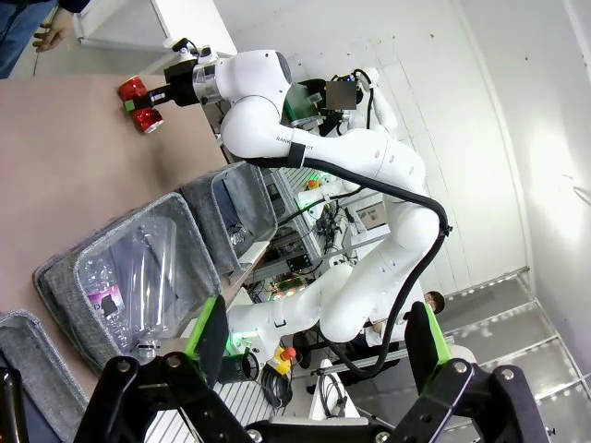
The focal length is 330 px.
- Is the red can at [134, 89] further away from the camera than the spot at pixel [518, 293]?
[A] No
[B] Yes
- A
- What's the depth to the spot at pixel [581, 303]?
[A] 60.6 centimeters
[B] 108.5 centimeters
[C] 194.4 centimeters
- C
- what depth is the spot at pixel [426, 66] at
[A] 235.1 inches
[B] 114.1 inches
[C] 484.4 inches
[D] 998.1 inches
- B
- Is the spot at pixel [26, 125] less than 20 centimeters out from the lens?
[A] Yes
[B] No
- B
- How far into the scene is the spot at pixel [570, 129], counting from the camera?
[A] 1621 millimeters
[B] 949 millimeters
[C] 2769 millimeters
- A
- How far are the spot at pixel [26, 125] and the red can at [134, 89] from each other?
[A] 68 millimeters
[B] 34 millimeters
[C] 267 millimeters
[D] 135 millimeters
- C
